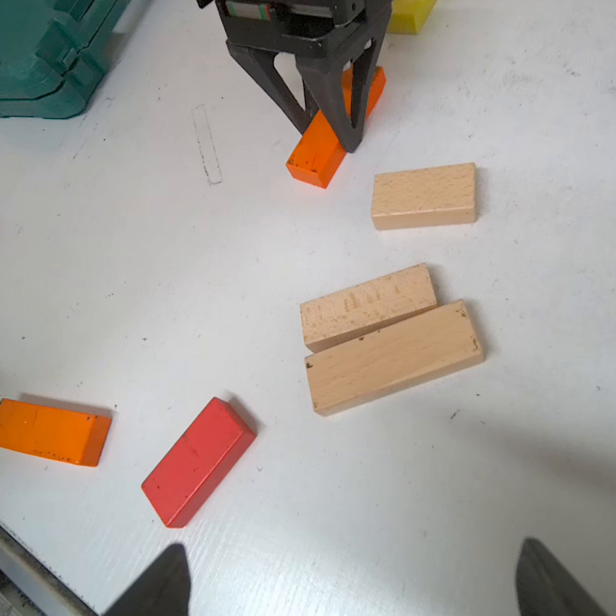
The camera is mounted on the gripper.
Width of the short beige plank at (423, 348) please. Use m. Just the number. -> 0.031
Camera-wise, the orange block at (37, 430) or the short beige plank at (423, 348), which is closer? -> short beige plank
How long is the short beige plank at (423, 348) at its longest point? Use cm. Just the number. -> 8.9
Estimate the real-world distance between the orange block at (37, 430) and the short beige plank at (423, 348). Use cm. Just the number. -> 26.0
